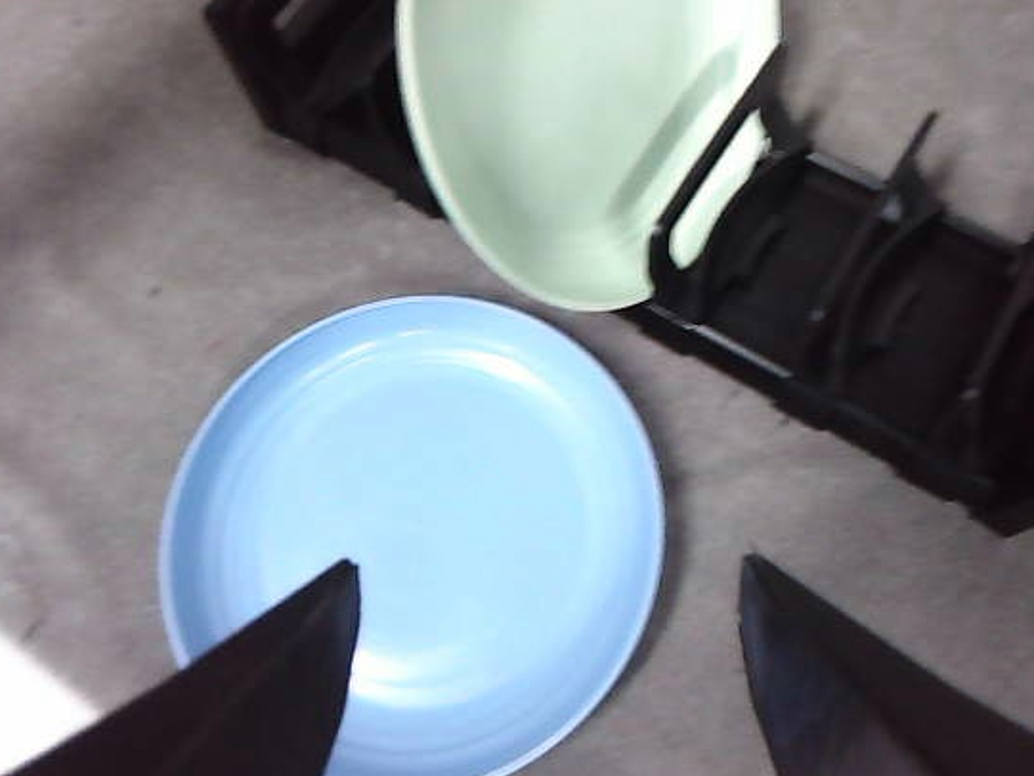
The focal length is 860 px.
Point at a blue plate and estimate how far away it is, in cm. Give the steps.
Pixel: (434, 440)
Endpoints: (239, 379), (600, 701)
Size in the image = sqrt((600 - 239)^2 + (701 - 379)^2) = 484 px
True size: about 19.9 cm
Distance = focal length * true size / size in the image = 860 * 19.9 / 484 = 35.4 cm
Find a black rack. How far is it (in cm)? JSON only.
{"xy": [939, 343], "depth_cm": 37.8}
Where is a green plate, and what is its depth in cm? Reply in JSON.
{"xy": [578, 56], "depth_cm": 35.2}
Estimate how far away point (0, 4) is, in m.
0.486
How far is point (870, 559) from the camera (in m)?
0.356
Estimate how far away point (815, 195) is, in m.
0.408
